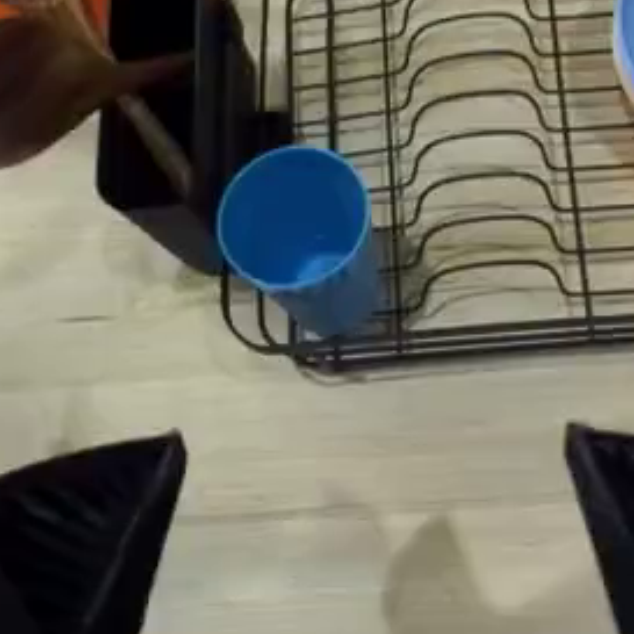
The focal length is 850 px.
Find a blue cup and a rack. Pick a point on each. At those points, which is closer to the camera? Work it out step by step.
Blue cup: pixel (293, 207), depth ≈ 46.3 cm
Rack: pixel (567, 238), depth ≈ 51.4 cm
Depths: 46.3 < 51.4
Closer: blue cup
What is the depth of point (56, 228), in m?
0.57
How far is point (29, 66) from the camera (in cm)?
34.7
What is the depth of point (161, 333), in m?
0.54
